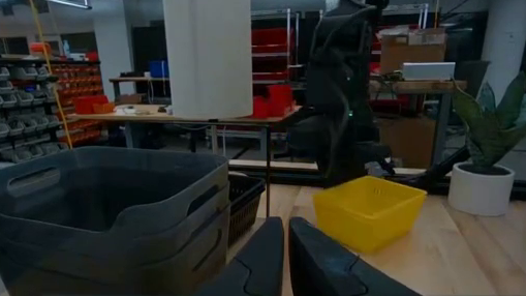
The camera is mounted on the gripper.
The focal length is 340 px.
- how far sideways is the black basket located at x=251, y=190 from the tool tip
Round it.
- Left by 1 inch
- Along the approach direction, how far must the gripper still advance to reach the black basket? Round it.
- 13 inches
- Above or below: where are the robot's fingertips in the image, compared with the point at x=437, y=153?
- Below
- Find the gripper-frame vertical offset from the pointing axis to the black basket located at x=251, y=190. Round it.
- Down by 5 inches
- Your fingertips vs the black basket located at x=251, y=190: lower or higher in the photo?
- Lower
